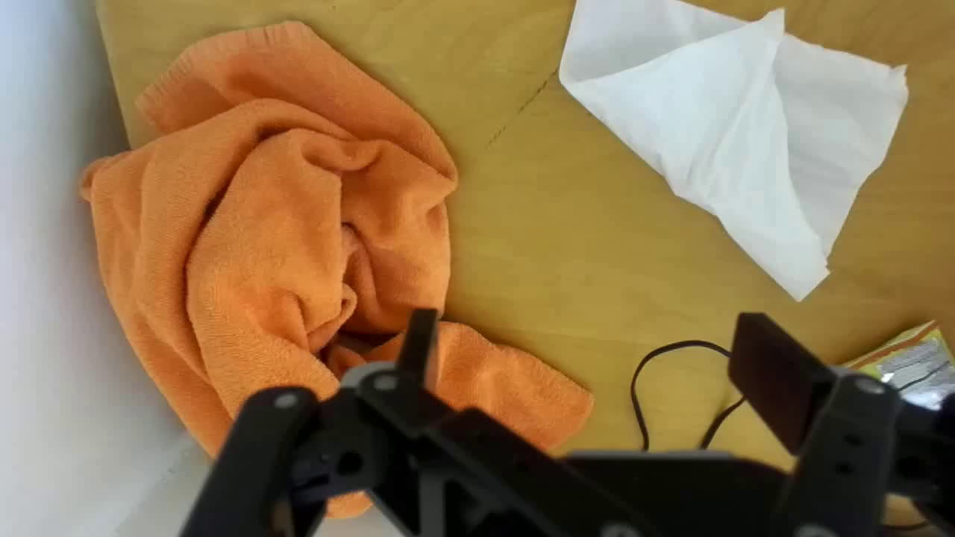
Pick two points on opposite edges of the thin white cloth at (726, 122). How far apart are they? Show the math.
Real size ≈ 21.3 cm
Edges: (565, 45), (859, 187)
Apparent size = √((859 - 565)² + (187 - 45)²) = 326 px
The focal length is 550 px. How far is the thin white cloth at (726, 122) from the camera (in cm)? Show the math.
Distance from the camera = focal length · real size / apparent size = 550 · 21.3 / 326 = 35.9 cm
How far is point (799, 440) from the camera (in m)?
0.13
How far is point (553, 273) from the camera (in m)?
0.42
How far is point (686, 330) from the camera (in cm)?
42.3
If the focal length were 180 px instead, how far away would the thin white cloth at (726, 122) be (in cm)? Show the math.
Distance from the camera = focal length · real size / apparent size = 180 · 21.3 / 326 = 11.8 cm
